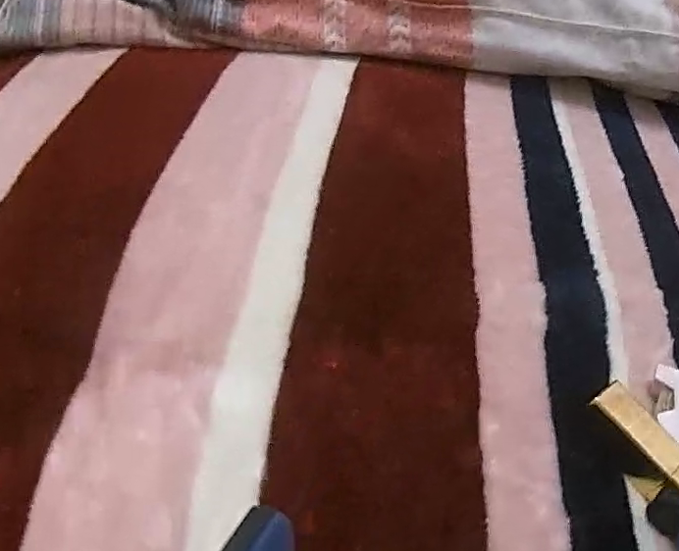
> Please report the distance between the lens and the bed at column 291, row 375.
It's roughly 0.214 m from the lens.
> Please report the distance between the lens and pixel column 116, row 288.
It's roughly 0.229 m from the lens.
> Please report the distance between the lens and pixel column 596, row 129.
It's roughly 0.382 m from the lens.
> Please report the distance between the lens and pixel column 207, row 458.
It's roughly 0.188 m from the lens.
> Please report the distance between the lens and pixel column 344, row 98.
It's roughly 0.347 m from the lens.
> Please report the distance between the lens and pixel column 635, row 440.
It's roughly 0.200 m from the lens.
> How far is the bed at column 291, row 375 located from pixel column 207, row 458?
I get 0.044 m.
